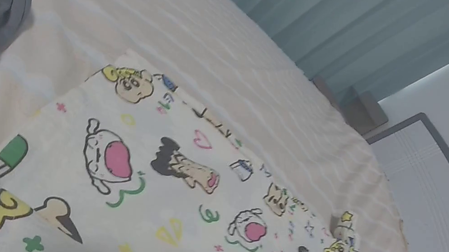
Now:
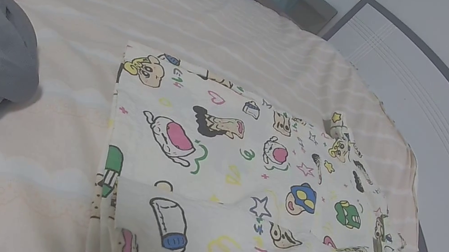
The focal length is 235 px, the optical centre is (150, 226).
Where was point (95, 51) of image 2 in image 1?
[86, 47]
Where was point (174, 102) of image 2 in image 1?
[140, 124]
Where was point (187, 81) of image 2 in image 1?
[174, 111]
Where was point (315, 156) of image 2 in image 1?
[303, 249]
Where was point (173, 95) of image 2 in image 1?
[145, 117]
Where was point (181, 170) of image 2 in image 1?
[95, 196]
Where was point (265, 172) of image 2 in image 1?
[222, 243]
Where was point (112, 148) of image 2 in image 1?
[18, 138]
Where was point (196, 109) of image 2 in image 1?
[165, 140]
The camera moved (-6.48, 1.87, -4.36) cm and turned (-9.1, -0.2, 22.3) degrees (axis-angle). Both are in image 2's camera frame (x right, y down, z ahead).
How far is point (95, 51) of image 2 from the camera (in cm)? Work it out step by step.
Same point in image 1: (86, 47)
Lens distortion: too large to triangulate
Depth ~ 19.3 cm
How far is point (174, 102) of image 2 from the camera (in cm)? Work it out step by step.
Same point in image 1: (140, 124)
Lens distortion: too large to triangulate
Depth ~ 20.3 cm
